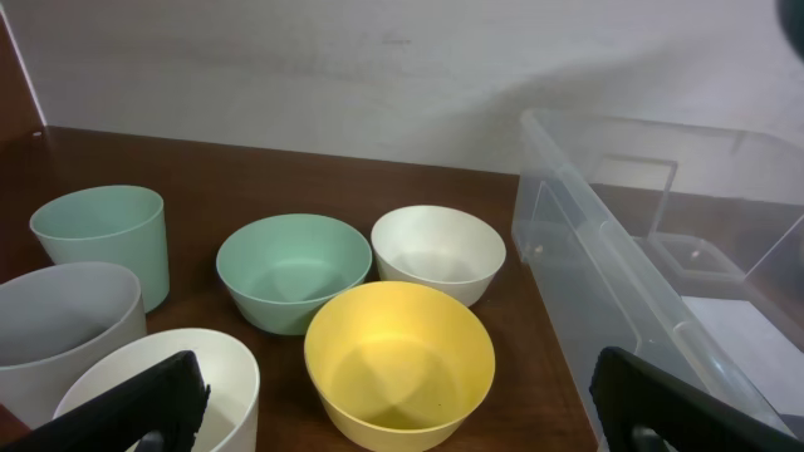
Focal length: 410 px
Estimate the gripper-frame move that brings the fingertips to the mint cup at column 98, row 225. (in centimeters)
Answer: left 23.6 cm, down 6.4 cm and forward 20.9 cm
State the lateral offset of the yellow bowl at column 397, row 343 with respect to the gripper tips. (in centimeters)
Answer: left 0.4 cm
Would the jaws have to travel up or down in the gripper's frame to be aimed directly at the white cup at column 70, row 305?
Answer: down
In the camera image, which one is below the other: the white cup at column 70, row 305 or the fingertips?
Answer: the fingertips
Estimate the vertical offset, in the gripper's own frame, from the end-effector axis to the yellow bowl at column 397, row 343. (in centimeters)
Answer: down 14.2 cm
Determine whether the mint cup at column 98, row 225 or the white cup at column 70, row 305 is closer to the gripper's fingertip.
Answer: the white cup
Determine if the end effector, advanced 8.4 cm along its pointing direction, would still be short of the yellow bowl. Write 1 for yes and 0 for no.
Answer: 1
